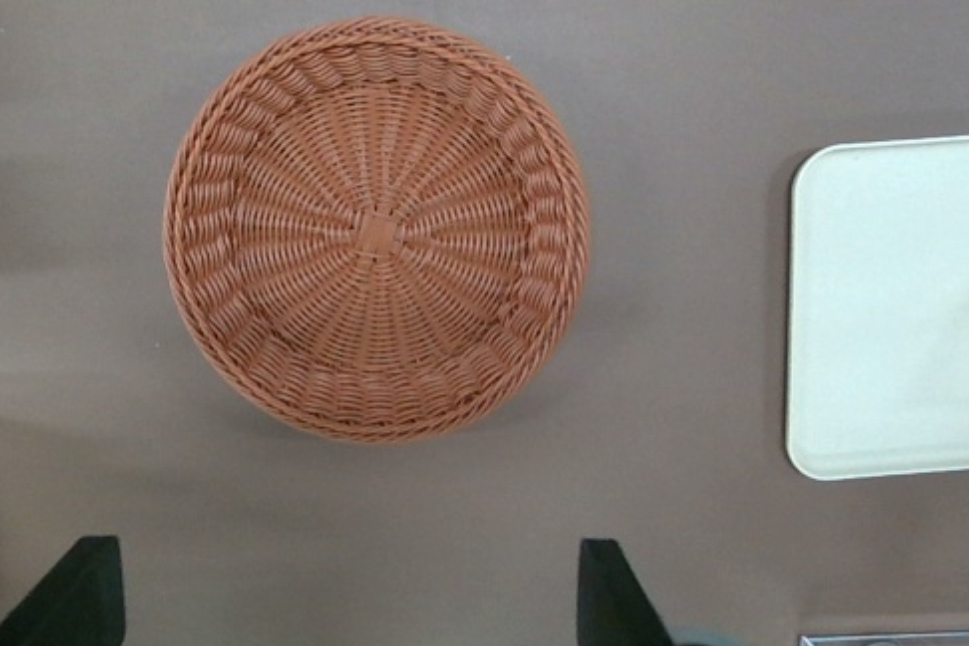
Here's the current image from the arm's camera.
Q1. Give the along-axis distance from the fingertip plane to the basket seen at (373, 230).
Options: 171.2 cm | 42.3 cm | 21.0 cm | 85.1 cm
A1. 42.3 cm

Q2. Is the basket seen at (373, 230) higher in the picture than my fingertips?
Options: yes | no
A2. yes

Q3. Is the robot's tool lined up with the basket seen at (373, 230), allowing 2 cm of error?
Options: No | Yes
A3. No

